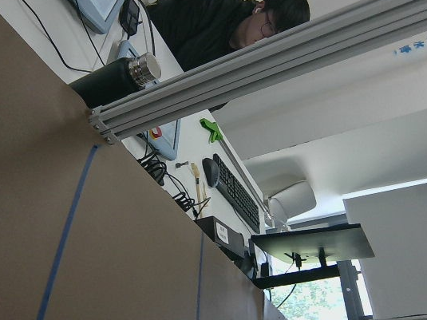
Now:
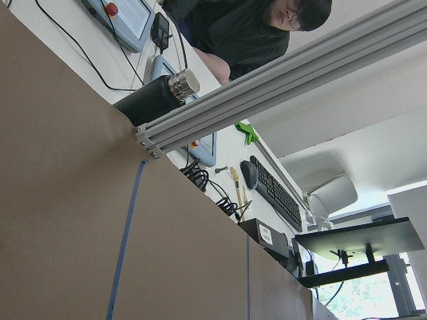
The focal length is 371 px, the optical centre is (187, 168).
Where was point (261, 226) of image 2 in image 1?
[218, 224]
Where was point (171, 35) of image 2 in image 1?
[140, 22]
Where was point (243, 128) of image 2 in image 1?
[208, 126]
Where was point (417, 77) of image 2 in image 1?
[379, 91]
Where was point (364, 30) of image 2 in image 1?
[330, 24]
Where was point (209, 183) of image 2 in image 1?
[167, 176]
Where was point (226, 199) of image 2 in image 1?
[184, 194]
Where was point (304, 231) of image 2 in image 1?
[262, 232]
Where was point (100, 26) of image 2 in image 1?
[63, 0]
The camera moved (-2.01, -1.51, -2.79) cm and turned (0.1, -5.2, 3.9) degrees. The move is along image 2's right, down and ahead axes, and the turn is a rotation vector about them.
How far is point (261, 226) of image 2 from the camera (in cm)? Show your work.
Same point in image 1: (218, 224)
Lens distortion: small
With the camera's turn undone = (218, 224) rotated by (-0.1, 5.2, -3.9) degrees = (256, 222)
Parallax in x = 256 - 261 = -5 px, too small to triangulate
Depth by eye ~ 113.2 cm
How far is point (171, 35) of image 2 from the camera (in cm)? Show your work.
Same point in image 1: (140, 22)
Lens distortion: small
With the camera's turn undone = (140, 22) rotated by (-0.1, 5.2, -3.9) degrees = (164, 26)
Parallax in y = 26 - 35 = -9 px, too small to triangulate
Depth by eye ~ 116.9 cm
